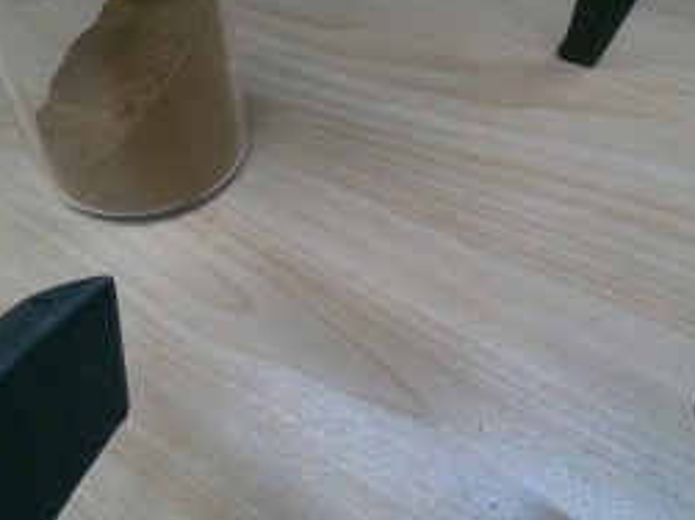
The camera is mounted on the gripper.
**Question:** In this photo, does the brown jar at (137, 73) lie less than 0.053 m from the point the shot was taken from? True or false?
**Answer:** False

**Question:** Is the spot at pixel (657, 233) or is the spot at pixel (106, 383) the farther one from the camera?
**Answer:** The spot at pixel (657, 233)

**Question:** Find the distance between the spot at pixel (458, 308) and the camera.
**Answer:** 0.139 m

**Question:** How far do you reckon the brown jar at (137, 73) is from the spot at pixel (106, 383)?
**Answer:** 0.073 m

**Question:** How far is the spot at pixel (145, 81) located from the spot at pixel (15, 230)?
**Answer:** 0.056 m

